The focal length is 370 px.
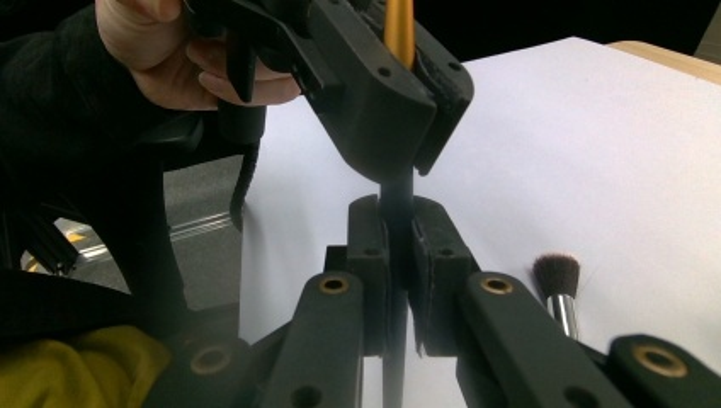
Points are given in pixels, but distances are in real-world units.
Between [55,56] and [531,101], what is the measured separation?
421 millimetres

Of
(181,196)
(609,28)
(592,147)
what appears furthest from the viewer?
(181,196)

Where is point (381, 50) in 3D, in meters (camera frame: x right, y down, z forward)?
(0.005, -0.033, 0.078)

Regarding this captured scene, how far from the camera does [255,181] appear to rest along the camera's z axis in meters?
0.361

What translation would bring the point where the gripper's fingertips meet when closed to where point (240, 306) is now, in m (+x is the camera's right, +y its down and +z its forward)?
(-0.089, 0.061, 0.134)

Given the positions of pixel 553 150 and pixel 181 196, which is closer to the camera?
pixel 553 150

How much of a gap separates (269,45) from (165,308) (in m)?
0.405

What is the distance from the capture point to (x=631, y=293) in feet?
0.706

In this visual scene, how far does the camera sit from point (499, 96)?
1.414 feet

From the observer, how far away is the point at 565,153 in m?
0.329

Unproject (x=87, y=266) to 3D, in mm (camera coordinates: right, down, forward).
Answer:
(-1048, 239, 1411)

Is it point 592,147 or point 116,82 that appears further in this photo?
point 592,147

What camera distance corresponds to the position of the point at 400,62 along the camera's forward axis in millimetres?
77

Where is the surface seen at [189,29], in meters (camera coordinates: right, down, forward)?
(-0.075, -0.077, 0.161)

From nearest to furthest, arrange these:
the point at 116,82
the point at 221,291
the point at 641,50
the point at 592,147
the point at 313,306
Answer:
the point at 313,306 → the point at 116,82 → the point at 592,147 → the point at 641,50 → the point at 221,291

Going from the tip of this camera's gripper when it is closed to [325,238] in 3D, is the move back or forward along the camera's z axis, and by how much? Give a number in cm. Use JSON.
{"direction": "forward", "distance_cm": 17.3}

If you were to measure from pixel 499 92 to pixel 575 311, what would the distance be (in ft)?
0.994

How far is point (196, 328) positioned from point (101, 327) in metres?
0.088

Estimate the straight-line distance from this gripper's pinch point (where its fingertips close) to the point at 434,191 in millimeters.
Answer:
210

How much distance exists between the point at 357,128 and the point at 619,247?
0.242 m

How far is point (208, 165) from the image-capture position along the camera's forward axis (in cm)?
188.8

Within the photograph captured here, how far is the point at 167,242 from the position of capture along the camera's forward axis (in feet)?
1.499

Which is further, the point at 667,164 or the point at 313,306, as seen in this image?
the point at 667,164

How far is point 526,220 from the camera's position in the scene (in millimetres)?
272

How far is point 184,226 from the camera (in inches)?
60.31

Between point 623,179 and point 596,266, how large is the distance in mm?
104

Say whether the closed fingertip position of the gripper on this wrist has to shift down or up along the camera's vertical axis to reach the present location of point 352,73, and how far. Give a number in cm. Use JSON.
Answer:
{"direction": "up", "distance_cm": 3.5}
